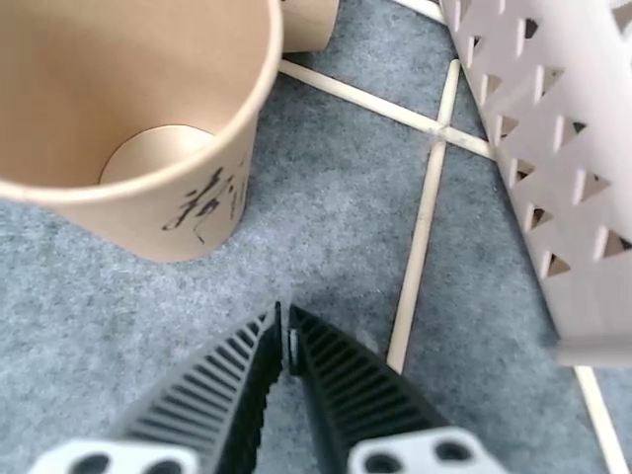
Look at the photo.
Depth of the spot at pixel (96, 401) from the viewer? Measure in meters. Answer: approximately 0.148 meters
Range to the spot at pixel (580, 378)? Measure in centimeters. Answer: approximately 16.0 centimeters
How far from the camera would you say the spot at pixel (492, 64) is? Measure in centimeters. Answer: approximately 16.5 centimeters
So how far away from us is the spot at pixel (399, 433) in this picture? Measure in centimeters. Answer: approximately 8.0 centimeters
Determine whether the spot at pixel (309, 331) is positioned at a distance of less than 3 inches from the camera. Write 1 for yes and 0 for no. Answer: 0
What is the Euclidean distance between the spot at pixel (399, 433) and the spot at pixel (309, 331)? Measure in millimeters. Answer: approximately 43 millimeters
